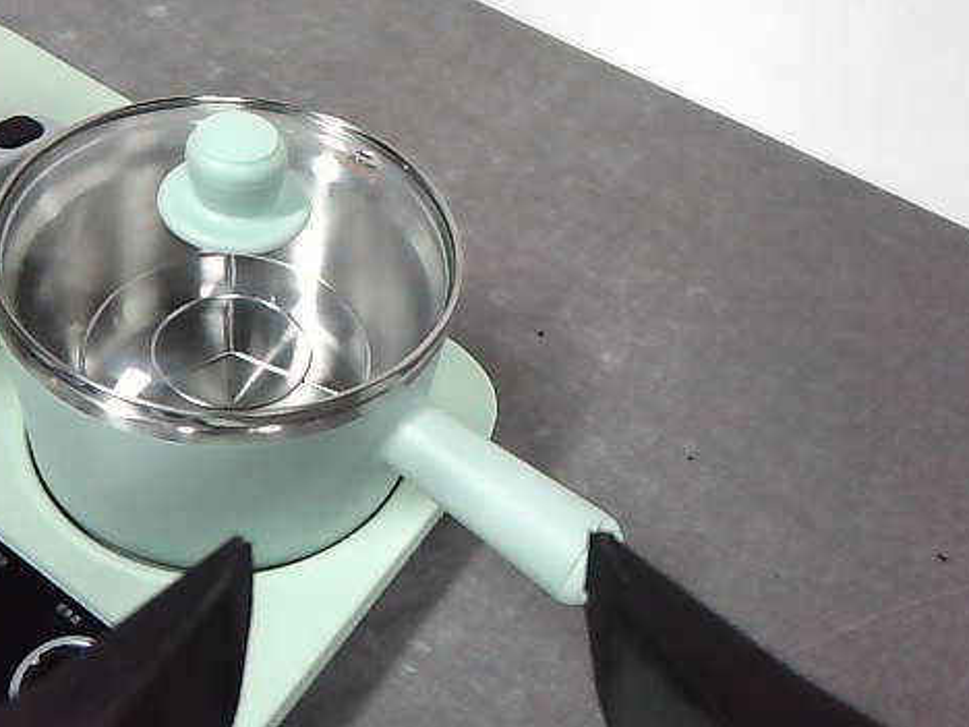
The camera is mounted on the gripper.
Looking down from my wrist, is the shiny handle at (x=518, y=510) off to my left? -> No.
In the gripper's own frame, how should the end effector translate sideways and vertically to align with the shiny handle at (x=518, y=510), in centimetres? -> Right by 3.1 cm, down by 8.5 cm.
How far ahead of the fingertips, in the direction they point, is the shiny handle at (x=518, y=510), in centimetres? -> Roughly 15.3 cm.
